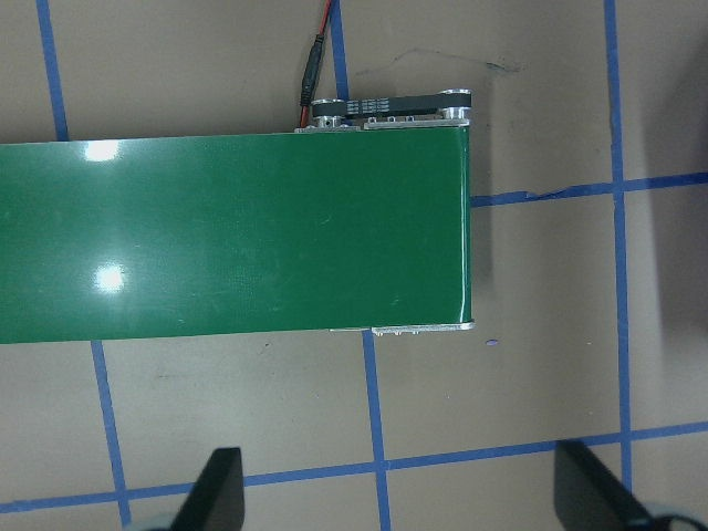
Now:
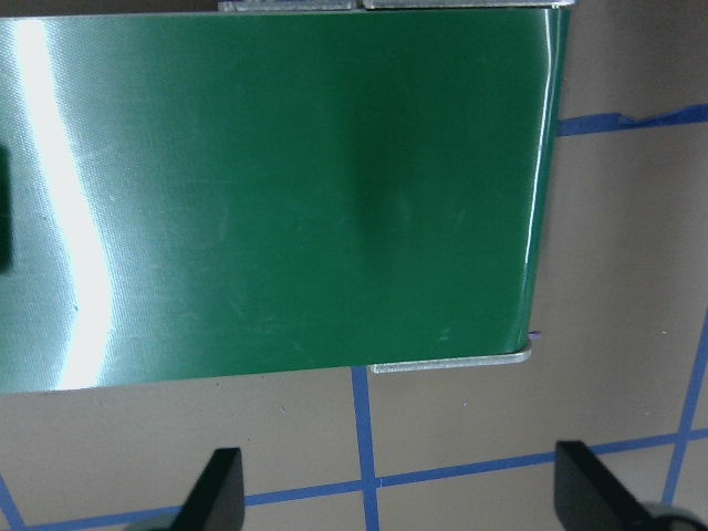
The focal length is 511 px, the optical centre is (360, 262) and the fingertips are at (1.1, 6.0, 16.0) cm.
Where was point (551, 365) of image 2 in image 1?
[509, 368]
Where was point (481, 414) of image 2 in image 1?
[462, 407]
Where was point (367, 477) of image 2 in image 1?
[379, 459]
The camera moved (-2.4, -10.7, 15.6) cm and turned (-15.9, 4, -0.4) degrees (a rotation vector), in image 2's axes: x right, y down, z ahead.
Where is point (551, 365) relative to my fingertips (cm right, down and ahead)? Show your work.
In image 1: (509, 368)
Lens distortion: small
With the camera's turn undone = (509, 368) rotated by (15.9, -4, 0.4) degrees = (468, 225)
Shift in y = 225 - 365 = -140 px
Pixels from centre = 225 - 262 = -37 px
Depth = (focal length * move down - pixels from centre * move ahead) / shift = (511 * (-10.7) - (-37) * 15.6) / (-140) = (-5467.7 - (-577.2)) / (-140) = -4890.5 / (-140) = 34.9 cm
Right of the camera = (x - centre x) * depth / focal length = (551 - 360) * 34.9 / 511 = 13.0 cm
Down from the camera = (y - centre y) * depth / focal length = (365 - 262) * 34.9 / 511 = 7.0 cm
Offset = (right, down, depth) - fingertips = (13.0, 7.0, 34.9) - (1.1, 6.0, 16.0) = (11.9, 1.0, 18.9) cm
If I closed now, would that point be between the fingertips? no
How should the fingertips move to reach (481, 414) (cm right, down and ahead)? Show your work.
In image 1: (462, 407)
Lens distortion: small
With the camera's turn undone = (462, 407) rotated by (15.9, -4, 0.4) degrees = (422, 261)
Shift in y = 261 - 414 = -153 px
Pixels from centre = 261 - 262 = -1 px
Depth = (focal length * move down - pixels from centre * move ahead) / shift = (511 * (-10.7) - (-1) * 15.6) / (-153) = (-5467.7 - (-15.6)) / (-153) = -5452.1 / (-153) = 35.6 cm
Right of the camera = (x - centre x) * depth / focal length = (481 - 360) * 35.6 / 511 = 8.4 cm
Down from the camera = (y - centre y) * depth / focal length = (414 - 262) * 35.6 / 511 = 10.6 cm
Offset = (right, down, depth) - fingertips = (8.4, 10.6, 35.6) - (1.1, 6.0, 16.0) = (7.3, 4.6, 19.6) cm
If I closed now, would that point be between the fingertips? no
